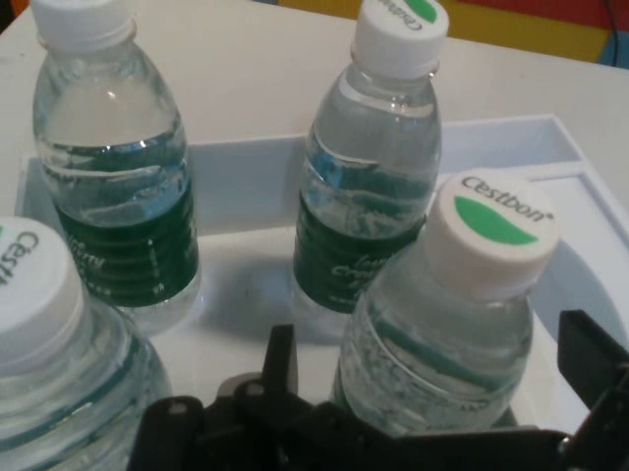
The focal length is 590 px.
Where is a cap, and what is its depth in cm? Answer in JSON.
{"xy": [492, 225], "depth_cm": 14.4}
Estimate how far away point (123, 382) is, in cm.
15.6
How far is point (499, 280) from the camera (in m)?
0.146
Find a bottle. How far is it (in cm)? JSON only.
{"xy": [112, 149], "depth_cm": 22.4}
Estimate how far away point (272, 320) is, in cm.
33.6
